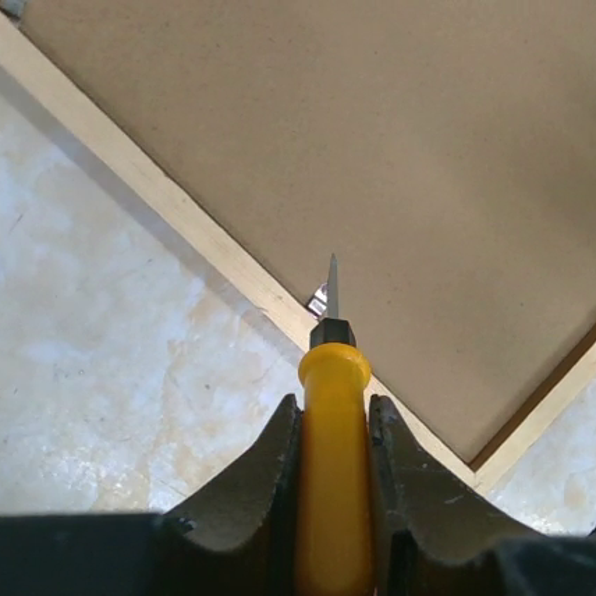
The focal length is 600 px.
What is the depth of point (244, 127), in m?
0.263
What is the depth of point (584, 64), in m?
0.298
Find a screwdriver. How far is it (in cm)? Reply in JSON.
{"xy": [332, 556], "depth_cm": 10.0}
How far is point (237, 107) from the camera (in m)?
0.261
